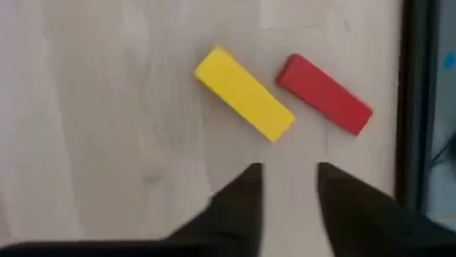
> A vertical line starts at the photo's centre and slides sideways. To cross the red block at pixel (303, 80) before reaching a side edge, which way should it slide, left or right?
Right.
> Which sits closer to the frame's left border: the yellow block at pixel (222, 74) or the red block at pixel (303, 80)?
The yellow block.
